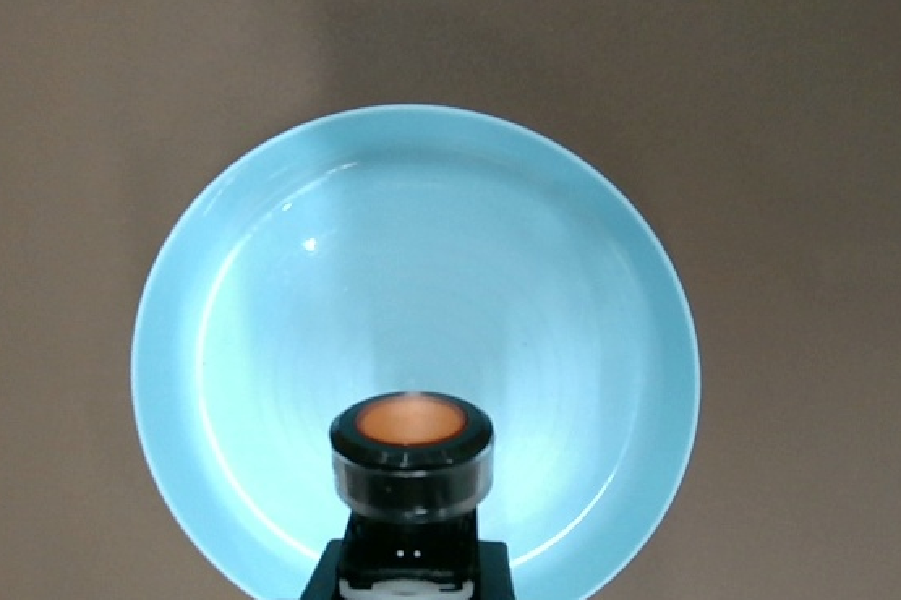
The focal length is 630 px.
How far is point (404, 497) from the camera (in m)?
0.118
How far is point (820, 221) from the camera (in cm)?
20.7
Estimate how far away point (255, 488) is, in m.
0.225
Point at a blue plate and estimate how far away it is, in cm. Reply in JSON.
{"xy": [396, 247], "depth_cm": 20.4}
